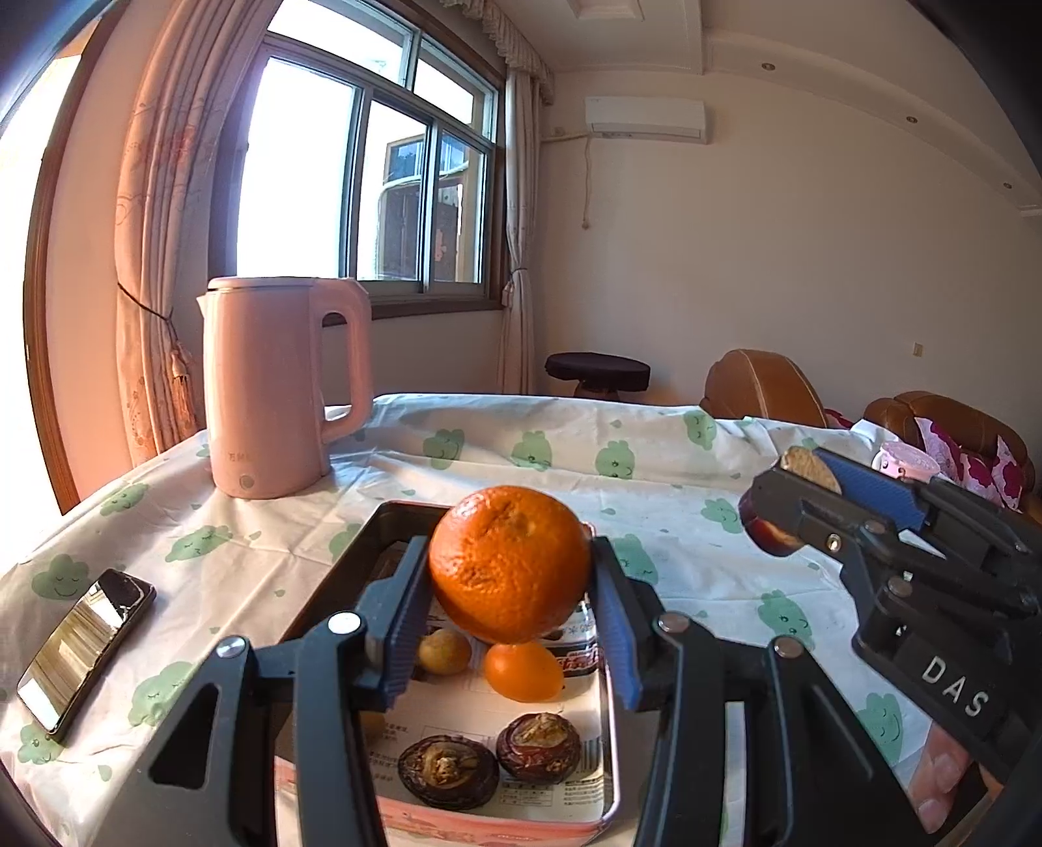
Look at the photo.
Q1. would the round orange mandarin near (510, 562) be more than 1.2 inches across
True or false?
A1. true

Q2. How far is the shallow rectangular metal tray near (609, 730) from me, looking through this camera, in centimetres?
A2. 12.2

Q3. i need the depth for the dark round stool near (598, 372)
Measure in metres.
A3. 2.040

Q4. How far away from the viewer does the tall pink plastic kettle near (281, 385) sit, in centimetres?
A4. 32.7

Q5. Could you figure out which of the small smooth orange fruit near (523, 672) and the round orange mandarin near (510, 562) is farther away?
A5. small smooth orange fruit

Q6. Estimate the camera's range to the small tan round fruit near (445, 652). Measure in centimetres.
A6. 17.9

